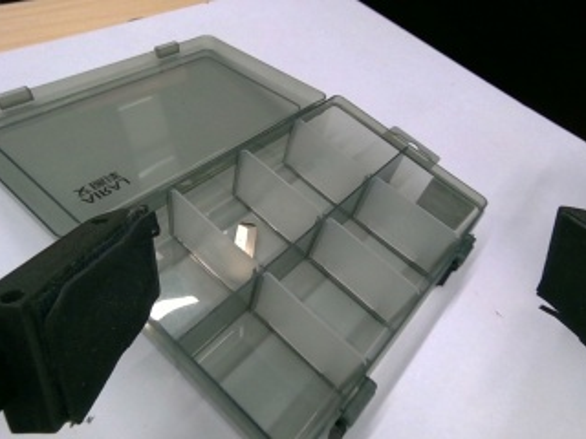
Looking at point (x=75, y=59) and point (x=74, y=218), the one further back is point (x=75, y=59).
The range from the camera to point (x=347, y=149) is 0.298 metres.
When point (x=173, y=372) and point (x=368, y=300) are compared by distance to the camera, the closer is point (x=173, y=372).
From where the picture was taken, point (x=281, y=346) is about 0.207 metres away.
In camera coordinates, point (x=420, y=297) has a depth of 0.194 metres.
